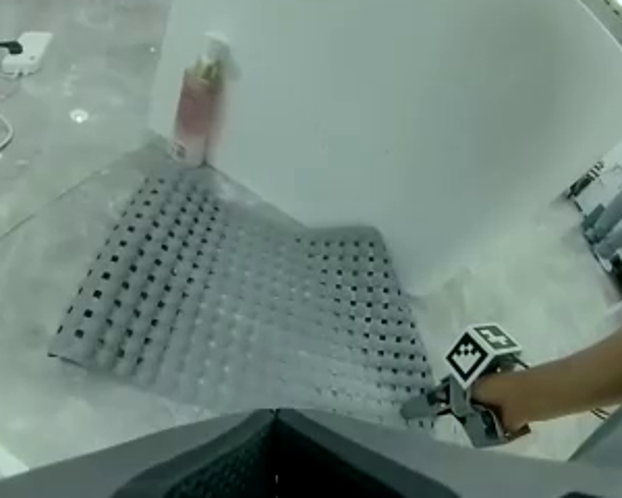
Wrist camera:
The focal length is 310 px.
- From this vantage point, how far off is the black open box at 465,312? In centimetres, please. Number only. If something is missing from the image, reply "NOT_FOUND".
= NOT_FOUND
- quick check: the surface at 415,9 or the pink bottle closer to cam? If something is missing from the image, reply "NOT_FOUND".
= surface at 415,9
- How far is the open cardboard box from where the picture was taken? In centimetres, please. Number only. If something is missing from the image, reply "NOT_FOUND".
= NOT_FOUND
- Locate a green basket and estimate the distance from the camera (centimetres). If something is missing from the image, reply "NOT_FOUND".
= NOT_FOUND
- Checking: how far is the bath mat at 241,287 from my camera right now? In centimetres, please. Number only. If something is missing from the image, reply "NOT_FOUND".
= 48.1
